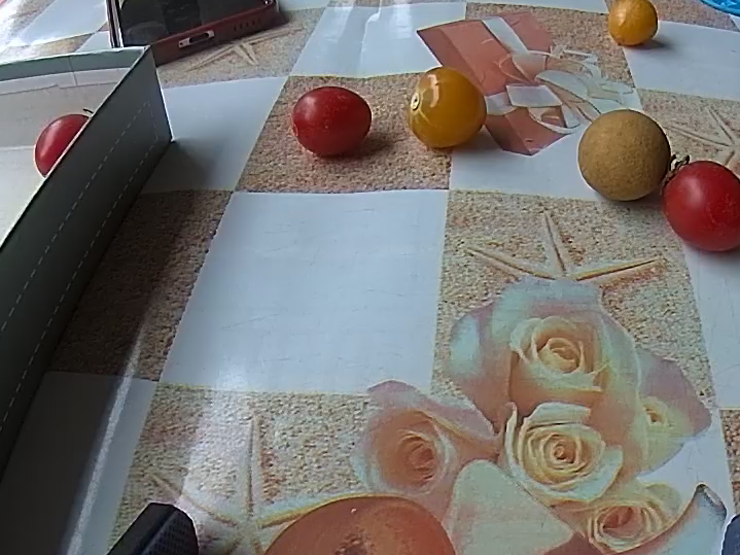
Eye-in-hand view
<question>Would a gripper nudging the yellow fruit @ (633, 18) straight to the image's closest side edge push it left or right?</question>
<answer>right</answer>
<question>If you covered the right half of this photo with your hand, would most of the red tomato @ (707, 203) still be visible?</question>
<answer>no</answer>
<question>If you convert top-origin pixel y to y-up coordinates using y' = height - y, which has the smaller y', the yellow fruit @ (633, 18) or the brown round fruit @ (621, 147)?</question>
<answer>the brown round fruit</answer>
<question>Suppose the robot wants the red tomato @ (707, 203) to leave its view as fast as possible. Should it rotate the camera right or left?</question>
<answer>left</answer>
